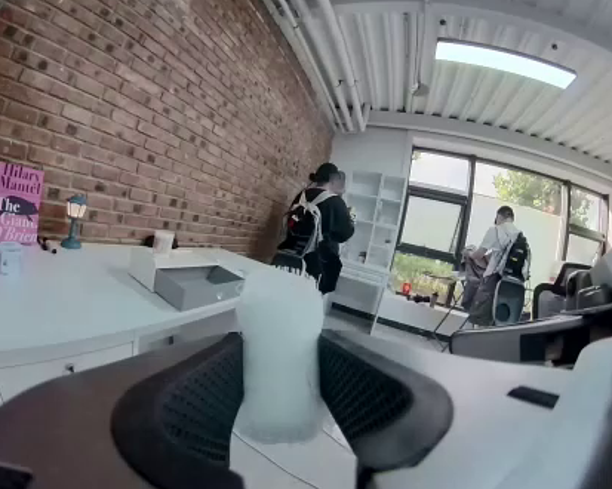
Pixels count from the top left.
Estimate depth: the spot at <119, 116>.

61.3 centimetres

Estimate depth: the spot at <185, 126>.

92.8 centimetres

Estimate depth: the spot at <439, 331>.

272.5 centimetres

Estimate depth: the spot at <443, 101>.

235.6 centimetres

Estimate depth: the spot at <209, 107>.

102.2 centimetres

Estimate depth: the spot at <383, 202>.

274.1 centimetres

